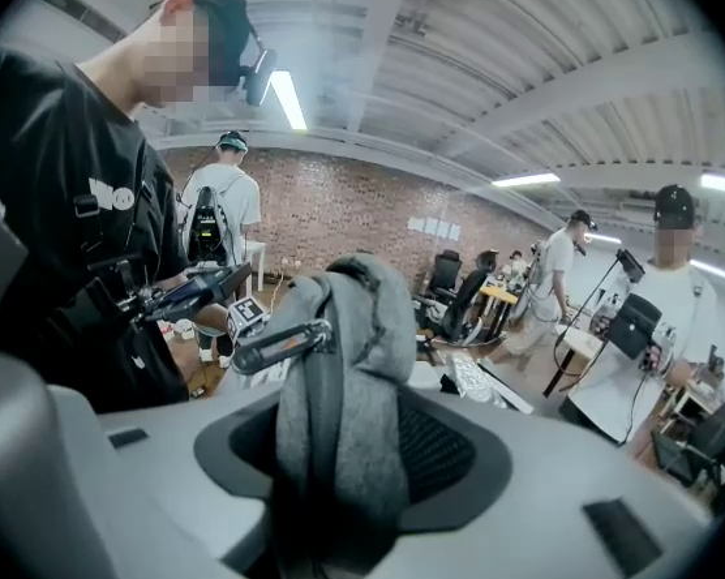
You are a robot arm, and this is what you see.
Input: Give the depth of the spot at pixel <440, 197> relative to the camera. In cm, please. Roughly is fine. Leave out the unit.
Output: 344
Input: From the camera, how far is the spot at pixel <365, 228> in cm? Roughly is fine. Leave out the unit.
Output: 348
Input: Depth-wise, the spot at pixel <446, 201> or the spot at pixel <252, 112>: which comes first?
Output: spot at pixel <252, 112>
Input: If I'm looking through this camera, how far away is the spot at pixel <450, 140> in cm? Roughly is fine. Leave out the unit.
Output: 249
